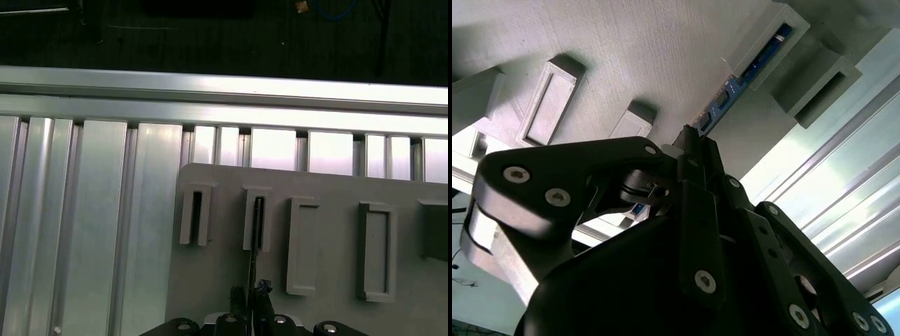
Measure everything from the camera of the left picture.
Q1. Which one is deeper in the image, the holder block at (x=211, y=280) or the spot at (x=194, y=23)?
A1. the spot at (x=194, y=23)

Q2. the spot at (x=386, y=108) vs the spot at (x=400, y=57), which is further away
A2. the spot at (x=400, y=57)

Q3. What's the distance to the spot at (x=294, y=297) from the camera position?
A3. 17.7cm

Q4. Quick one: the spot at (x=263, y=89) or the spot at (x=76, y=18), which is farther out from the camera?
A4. the spot at (x=76, y=18)

